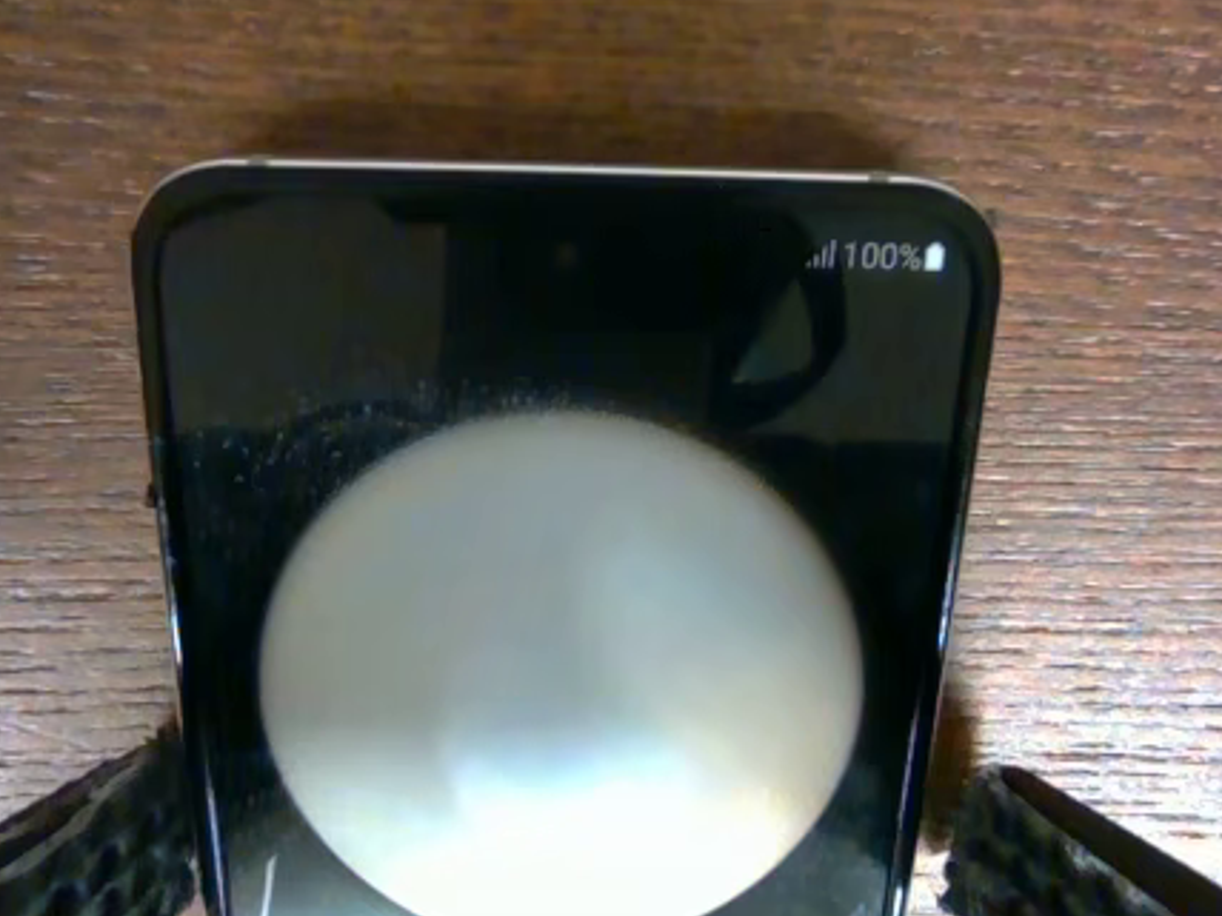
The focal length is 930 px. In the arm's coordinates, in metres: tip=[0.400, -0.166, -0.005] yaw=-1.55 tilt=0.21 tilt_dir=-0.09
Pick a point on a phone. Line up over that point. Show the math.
Phone: pixel (386, 303)
Where the gripper would land: (585, 809)
Offset right in the picture ≈ -0.017 m
Offset up in the picture ≈ 0.051 m
Picture right, in the arm's axes = (cos(yaw), sin(yaw)) = (cos(-1.55), sin(-1.55)) = (0.021, -1.000)
Picture up, in the arm's axes = (-sin(yaw), cos(yaw)) = (1.000, 0.021)
Move = offset right × picture right + offset up × picture up = -0.017 × (0.021, -1.000) + 0.051 × (1.000, 0.021) = (0.051, 0.018) m
New position = tip + move = (0.400, -0.166) + (0.051, 0.018) = (0.451, -0.148) m
Length of the move = √(0.051² + 0.018²) = 0.054 m
Lined up already (within 0.02 m)? 0.054 ≥ 0.02, so no
